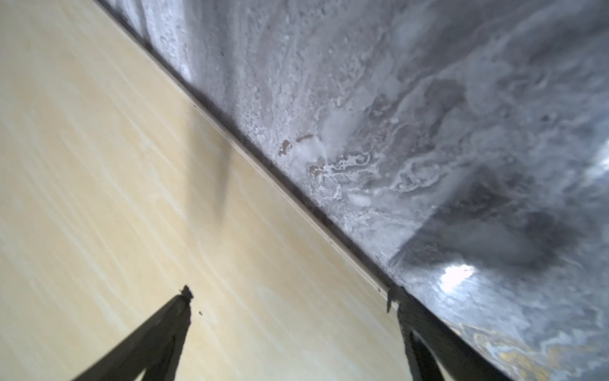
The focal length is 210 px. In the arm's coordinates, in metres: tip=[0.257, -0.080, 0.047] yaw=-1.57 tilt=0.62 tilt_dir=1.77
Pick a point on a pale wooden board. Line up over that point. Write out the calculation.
Pale wooden board: at (140, 207)
Going straight down, the gripper lands at: (337, 246)
Error right in the image ~ -0.142 m
Error up in the image ~ -0.008 m, after correcting for the viewing angle (in raw pixels, the point is above the landing spot)
Image right, in the arm's axes = (cos(yaw), sin(yaw)) = (cos(-1.57), sin(-1.57)) = (0.001, -1.000)
Image up, in the arm's axes = (-sin(yaw), cos(yaw)) = (1.000, 0.001)
Move = error right * image right + error up * image up = -0.142 * (0.001, -1.000) + (-0.008) * (1.000, 0.001) = (-0.008, 0.142) m
New position = tip + move = (0.257, -0.080) + (-0.008, 0.142) = (0.249, 0.062) m
Distance to move = sqrt((-0.008)**2 + 0.142**2) = 0.142 m
Already lined up (within 0.02 m)? 0.142 >= 0.02, so no
